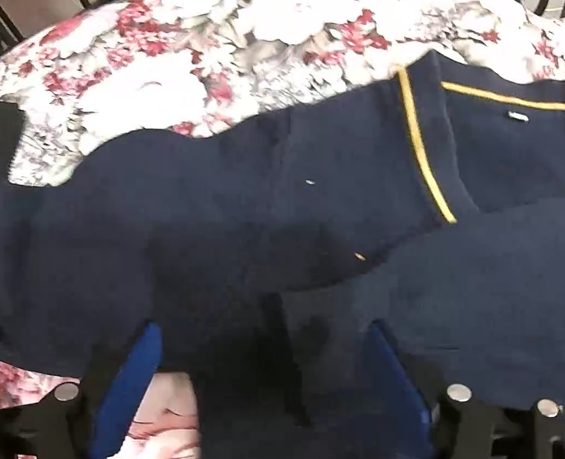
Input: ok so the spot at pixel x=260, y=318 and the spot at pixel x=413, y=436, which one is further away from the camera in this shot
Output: The spot at pixel x=260, y=318.
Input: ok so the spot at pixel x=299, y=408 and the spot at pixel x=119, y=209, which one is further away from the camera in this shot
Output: The spot at pixel x=119, y=209.
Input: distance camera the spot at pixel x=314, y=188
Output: About 0.155 m.
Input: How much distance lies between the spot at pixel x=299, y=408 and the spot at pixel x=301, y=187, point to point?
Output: About 0.099 m.
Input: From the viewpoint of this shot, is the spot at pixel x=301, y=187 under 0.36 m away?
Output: Yes.
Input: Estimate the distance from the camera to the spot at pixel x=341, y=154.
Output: About 0.158 m.
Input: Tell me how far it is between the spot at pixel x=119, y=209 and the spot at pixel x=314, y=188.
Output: About 0.101 m.
